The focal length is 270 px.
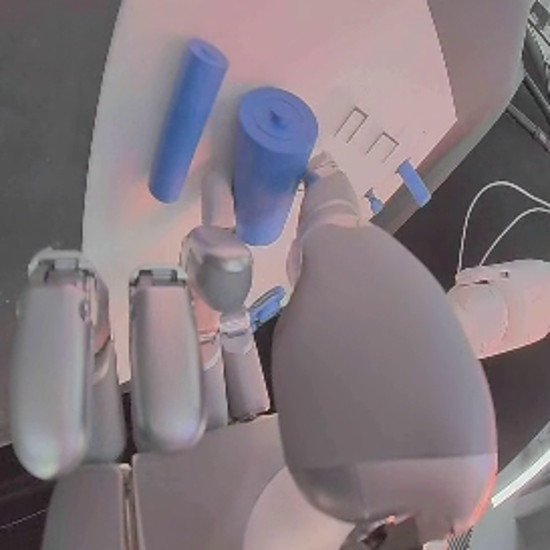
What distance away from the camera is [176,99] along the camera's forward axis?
7.9 centimetres

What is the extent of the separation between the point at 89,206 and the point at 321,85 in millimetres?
118

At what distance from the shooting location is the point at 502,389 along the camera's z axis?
0.798 m

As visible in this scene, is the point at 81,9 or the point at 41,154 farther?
the point at 41,154

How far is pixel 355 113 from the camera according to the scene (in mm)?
154

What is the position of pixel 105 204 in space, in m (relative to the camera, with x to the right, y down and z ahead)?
(-0.073, -0.024, 0.102)

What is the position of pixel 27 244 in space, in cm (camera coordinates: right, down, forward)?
(-10.8, -0.9, 8.9)

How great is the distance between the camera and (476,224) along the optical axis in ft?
2.078

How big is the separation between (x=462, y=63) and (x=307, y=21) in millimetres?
215

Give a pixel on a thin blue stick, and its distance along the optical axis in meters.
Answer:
(188, 117), 0.082 meters

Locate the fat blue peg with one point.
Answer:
(272, 162)

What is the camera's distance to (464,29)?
0.152m

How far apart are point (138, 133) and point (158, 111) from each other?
0.010 m

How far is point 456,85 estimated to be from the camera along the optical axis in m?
0.223

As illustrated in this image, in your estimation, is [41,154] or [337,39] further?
[337,39]

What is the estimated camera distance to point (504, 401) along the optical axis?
79.5 centimetres

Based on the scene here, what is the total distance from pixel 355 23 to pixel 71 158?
13.0 cm

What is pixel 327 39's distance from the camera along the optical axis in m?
0.102

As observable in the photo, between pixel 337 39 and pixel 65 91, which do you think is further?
pixel 337 39
